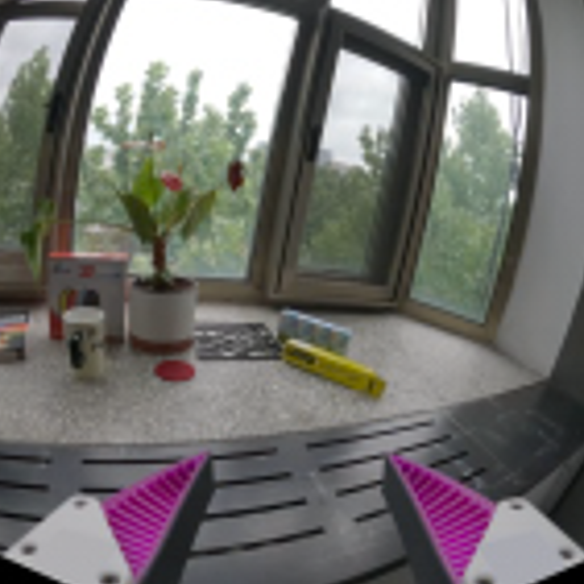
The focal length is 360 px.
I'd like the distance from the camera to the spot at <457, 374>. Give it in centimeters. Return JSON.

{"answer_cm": 98.5}

